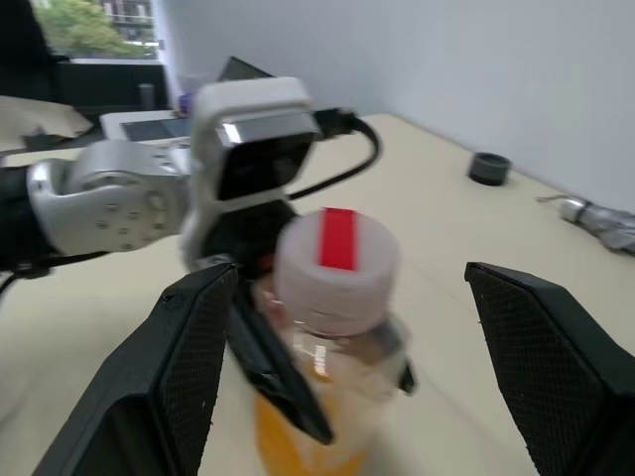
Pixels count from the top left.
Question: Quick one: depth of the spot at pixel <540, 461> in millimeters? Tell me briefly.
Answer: Maybe 72 millimetres.

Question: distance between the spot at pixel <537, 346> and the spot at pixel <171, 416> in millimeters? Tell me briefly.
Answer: Roughly 66 millimetres.

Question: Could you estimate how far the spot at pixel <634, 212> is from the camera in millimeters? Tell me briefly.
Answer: Around 583 millimetres.

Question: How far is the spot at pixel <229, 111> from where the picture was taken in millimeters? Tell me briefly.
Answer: 150 millimetres from the camera.

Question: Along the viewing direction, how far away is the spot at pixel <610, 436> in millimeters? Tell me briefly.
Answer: Depth: 59 millimetres.

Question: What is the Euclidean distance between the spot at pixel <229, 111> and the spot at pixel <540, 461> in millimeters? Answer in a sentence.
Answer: It comes to 141 millimetres.

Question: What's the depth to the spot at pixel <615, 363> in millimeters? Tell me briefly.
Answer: Roughly 61 millimetres.

